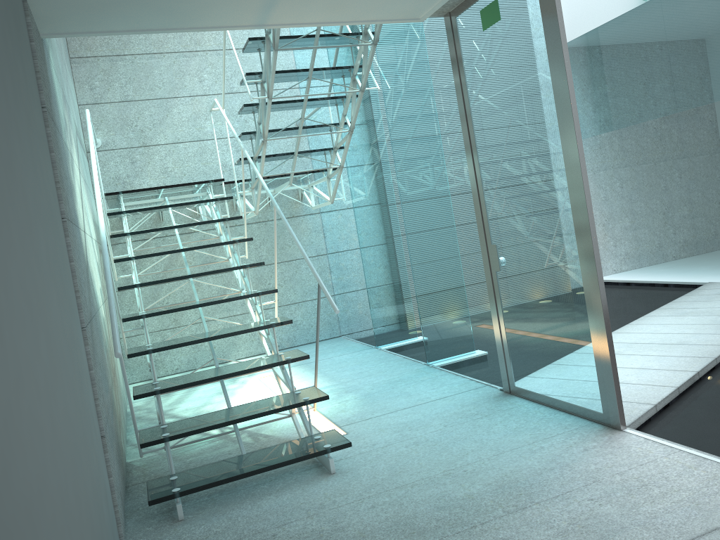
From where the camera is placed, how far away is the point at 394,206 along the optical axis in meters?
4.34

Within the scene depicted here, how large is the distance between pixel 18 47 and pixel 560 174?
2066 millimetres

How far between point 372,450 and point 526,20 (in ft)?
6.65

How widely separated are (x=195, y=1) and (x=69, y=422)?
5.61ft

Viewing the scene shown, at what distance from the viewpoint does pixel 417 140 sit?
3.86m

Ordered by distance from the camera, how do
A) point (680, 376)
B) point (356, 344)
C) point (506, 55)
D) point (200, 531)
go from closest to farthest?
point (200, 531), point (506, 55), point (680, 376), point (356, 344)

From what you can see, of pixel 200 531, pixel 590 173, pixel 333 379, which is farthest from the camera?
pixel 590 173

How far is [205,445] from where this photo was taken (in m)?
3.31

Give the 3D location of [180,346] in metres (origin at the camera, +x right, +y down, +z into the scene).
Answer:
(-0.89, 0.49, 3.10)

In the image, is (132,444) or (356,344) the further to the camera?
(356,344)

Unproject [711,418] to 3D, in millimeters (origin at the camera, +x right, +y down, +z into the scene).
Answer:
(1523, 736, 2702)

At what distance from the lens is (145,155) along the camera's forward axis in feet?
17.9

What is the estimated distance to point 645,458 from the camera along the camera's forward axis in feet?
7.49

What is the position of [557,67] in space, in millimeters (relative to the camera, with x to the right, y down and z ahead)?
(814, -745, 2570)

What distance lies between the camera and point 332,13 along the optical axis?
9.47 feet

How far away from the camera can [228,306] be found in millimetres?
5671

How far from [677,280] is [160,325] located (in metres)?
4.90

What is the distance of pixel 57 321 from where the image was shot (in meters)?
1.63

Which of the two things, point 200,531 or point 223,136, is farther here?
point 223,136

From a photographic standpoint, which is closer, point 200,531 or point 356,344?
point 200,531

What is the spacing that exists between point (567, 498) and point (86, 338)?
177 centimetres

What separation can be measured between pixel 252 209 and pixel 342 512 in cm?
308

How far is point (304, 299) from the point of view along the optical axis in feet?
19.4
